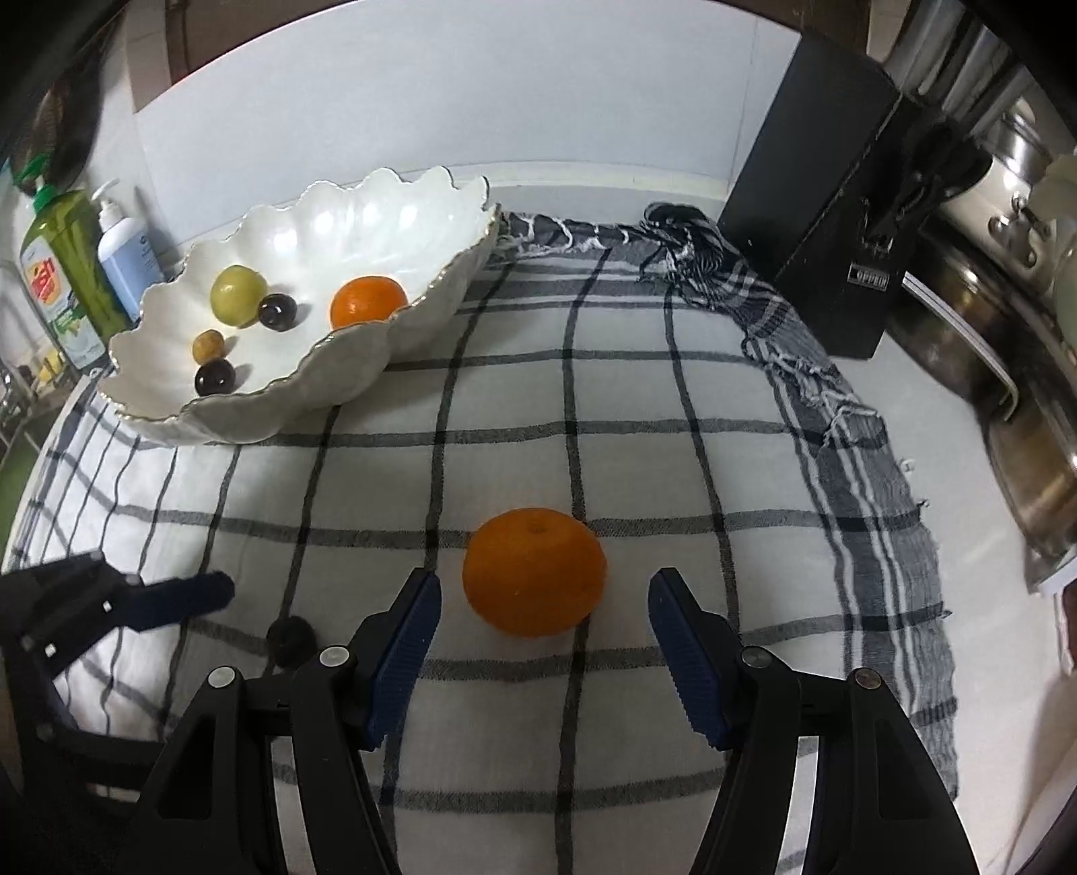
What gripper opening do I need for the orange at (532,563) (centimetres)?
About 4.6 centimetres

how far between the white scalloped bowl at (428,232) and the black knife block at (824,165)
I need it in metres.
About 0.271 metres

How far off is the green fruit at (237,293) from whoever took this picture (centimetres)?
About 21.5 centimetres

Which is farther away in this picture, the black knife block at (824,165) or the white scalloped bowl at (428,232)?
The white scalloped bowl

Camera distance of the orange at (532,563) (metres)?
About 0.121 metres

